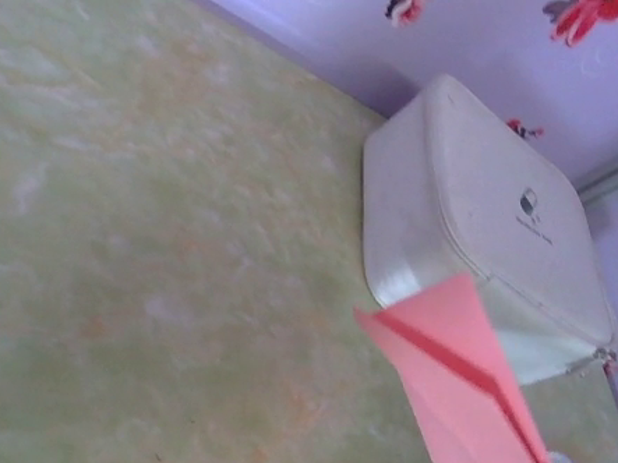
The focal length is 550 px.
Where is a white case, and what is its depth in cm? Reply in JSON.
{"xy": [462, 198], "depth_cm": 43.3}
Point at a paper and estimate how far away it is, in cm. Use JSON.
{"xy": [438, 338], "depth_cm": 27.9}
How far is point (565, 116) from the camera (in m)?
0.68
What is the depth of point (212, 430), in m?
0.32
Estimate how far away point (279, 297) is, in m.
0.40
